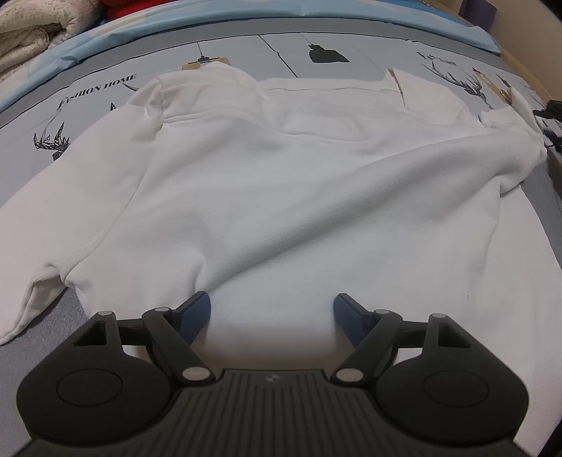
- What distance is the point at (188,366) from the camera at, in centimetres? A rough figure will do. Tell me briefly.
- 6 cm, roughly.
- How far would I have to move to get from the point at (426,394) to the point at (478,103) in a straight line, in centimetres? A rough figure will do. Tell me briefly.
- Around 50 cm, point to point.
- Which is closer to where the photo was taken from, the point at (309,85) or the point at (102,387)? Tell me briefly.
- It looks like the point at (102,387) is nearer.
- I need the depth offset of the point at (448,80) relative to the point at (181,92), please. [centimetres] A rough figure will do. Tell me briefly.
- The gap is 13 cm.
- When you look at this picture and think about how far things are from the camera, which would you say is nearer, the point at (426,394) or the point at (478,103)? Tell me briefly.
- Going with the point at (426,394).
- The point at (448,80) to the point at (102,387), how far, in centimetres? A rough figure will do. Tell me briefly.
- ~56 cm
